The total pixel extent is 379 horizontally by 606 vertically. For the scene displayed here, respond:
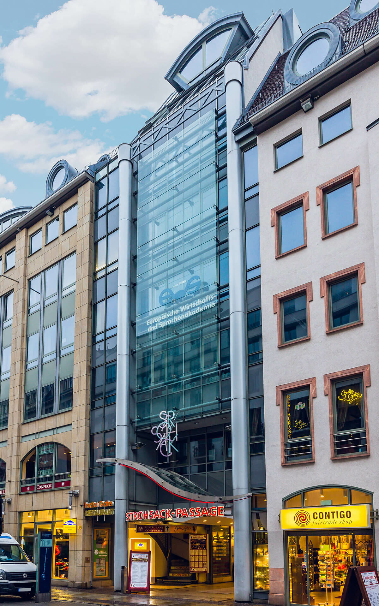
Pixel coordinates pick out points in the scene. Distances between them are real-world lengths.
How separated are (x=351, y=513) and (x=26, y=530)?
21.5 metres

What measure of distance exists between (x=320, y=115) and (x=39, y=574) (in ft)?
63.8

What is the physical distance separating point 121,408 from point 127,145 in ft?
45.1

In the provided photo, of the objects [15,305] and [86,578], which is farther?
[15,305]

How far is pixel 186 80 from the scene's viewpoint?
3388 centimetres

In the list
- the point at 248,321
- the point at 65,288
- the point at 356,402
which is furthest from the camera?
the point at 65,288

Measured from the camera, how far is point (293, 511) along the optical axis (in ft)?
69.3

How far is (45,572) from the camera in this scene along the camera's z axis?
22.5m

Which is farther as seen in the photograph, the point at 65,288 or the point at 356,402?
the point at 65,288

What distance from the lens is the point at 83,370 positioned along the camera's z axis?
3247cm

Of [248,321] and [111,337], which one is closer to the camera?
[248,321]

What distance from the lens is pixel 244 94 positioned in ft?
91.5

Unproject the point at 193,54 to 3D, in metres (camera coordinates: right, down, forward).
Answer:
(0.23, -13.31, 34.12)

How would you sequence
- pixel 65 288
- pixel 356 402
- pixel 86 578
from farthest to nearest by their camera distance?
pixel 65 288
pixel 86 578
pixel 356 402

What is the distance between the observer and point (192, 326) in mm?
27422

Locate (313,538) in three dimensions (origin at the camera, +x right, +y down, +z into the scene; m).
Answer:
(3.98, 7.58, 20.48)

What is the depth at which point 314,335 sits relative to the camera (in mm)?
21953

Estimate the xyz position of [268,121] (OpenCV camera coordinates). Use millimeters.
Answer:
(3190, -7343, 25688)

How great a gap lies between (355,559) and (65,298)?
72.1 feet

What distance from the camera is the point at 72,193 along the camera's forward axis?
36.6 m

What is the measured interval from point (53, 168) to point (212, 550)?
24251mm

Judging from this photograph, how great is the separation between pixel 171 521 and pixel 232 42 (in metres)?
23.2

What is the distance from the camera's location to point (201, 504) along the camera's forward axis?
85.3 feet
